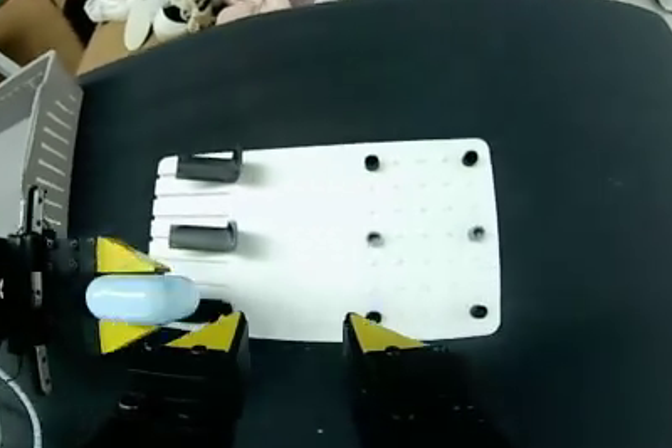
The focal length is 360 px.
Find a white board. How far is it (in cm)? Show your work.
Pixel: (306, 207)
Endpoints: (320, 148), (328, 341)
Size in the image = √((328 - 320)² + (341 - 148)²) = 193 px
True size ≈ 15.7 cm
Depth = focal length × true size / size in the image = 360 × 15.7 / 193 = 29.3 cm
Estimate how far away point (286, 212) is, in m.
0.29
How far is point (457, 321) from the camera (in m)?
0.23
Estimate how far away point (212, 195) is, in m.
0.31
